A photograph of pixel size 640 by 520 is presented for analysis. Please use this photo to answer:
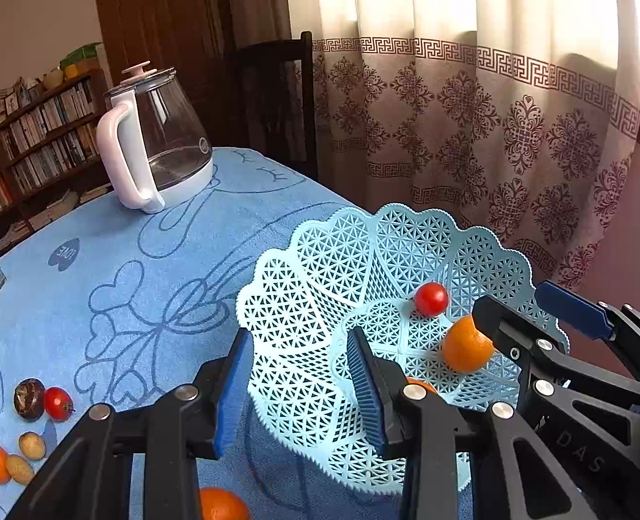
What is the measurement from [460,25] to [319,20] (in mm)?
630

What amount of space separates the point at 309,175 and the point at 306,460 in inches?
47.25

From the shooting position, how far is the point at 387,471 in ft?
0.377

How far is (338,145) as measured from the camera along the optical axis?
3.571 feet

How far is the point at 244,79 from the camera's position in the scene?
1098mm

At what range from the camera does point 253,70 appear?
107.2 cm

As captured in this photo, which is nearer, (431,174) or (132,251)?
(132,251)

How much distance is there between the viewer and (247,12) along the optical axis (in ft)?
3.670

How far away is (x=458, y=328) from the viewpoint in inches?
7.18

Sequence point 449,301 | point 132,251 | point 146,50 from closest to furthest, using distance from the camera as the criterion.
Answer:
point 449,301
point 132,251
point 146,50

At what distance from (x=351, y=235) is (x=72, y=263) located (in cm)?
35.7

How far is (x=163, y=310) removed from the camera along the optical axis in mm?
243

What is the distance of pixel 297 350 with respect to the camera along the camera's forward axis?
19.4 centimetres

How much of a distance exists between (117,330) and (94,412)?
21.3 cm

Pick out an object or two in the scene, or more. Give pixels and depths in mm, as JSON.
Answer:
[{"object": "pale blue lattice basket", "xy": [303, 288], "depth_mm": 224}, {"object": "white handle", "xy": [112, 149], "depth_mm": 256}, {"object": "dark chair", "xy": [279, 97], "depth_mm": 1111}, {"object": "red tomato", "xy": [430, 299], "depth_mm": 216}]

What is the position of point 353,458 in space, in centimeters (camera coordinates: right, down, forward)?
(1.8, 9.7, 12.4)

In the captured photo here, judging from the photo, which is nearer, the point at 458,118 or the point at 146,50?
the point at 458,118

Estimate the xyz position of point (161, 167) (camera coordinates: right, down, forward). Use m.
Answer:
(-0.211, -0.125, 0.351)
